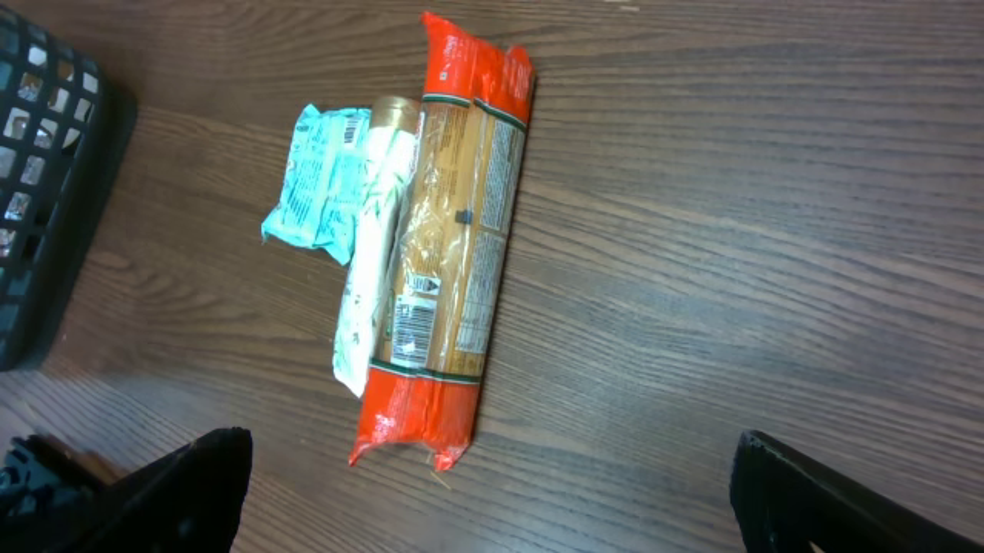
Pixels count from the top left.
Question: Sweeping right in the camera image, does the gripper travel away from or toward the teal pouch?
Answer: Away from

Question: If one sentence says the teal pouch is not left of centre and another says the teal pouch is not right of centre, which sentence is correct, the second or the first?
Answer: The second

